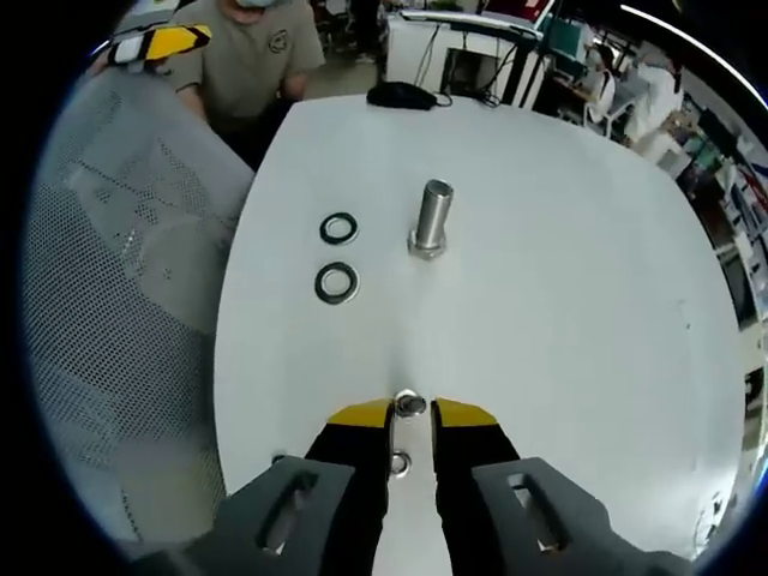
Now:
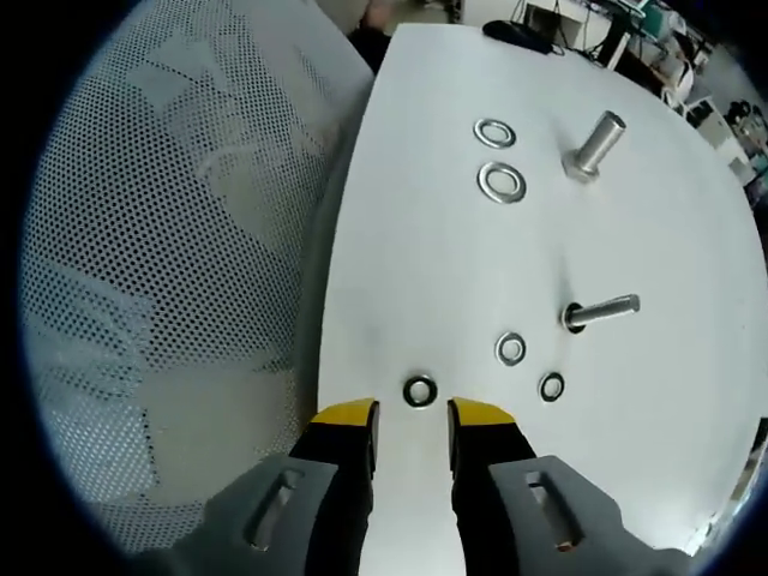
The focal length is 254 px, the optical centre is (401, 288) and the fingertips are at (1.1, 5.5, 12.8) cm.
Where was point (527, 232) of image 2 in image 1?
[353, 331]
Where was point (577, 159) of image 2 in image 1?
[417, 236]
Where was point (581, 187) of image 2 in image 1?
[426, 264]
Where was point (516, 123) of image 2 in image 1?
[362, 208]
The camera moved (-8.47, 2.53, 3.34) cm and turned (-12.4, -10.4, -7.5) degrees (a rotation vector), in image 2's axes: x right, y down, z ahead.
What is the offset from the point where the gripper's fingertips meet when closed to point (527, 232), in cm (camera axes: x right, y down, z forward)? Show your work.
Same point in image 1: (353, 331)
Lens distortion: too large to triangulate
Depth by eye: about 15.2 cm
Right of the camera: about 8.4 cm
Down from the camera: about -3.8 cm
Offset = (right, down, depth) - fingertips = (8.4, -3.8, 15.2) - (1.1, 5.5, 12.8) = (7.3, -9.3, 2.4) cm
Between the fingers? no
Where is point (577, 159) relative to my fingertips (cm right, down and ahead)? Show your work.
Same point in image 1: (417, 236)
Lens distortion: too large to triangulate
Depth by eye: about 14.6 cm
Right of the camera: about 14.0 cm
Down from the camera: about -10.3 cm
Offset = (right, down, depth) - fingertips = (14.0, -10.3, 14.6) - (1.1, 5.5, 12.8) = (12.9, -15.8, 1.8) cm
Between the fingers? no
